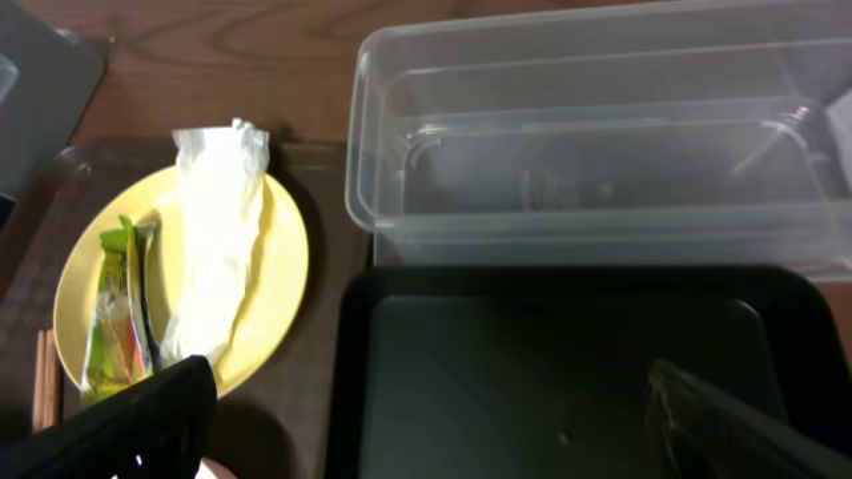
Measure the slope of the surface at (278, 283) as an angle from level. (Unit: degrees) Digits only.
18
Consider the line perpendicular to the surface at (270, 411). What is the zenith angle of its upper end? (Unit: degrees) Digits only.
1
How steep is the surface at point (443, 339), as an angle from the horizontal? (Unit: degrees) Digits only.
0
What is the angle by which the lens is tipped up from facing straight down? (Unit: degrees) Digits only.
23
